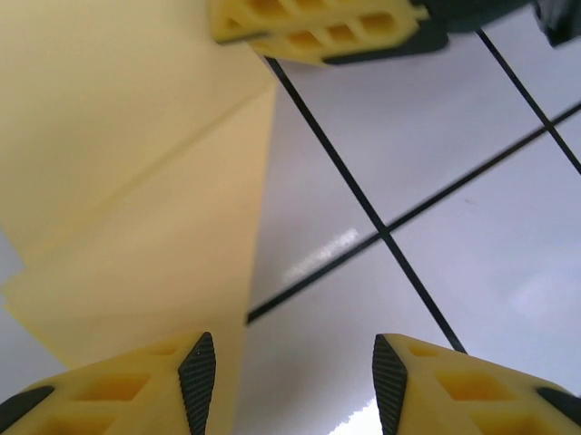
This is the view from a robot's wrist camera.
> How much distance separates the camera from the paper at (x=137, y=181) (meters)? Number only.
0.14
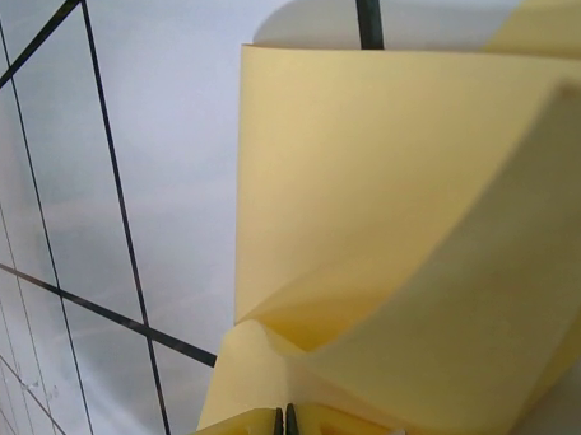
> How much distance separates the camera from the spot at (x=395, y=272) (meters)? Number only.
0.07
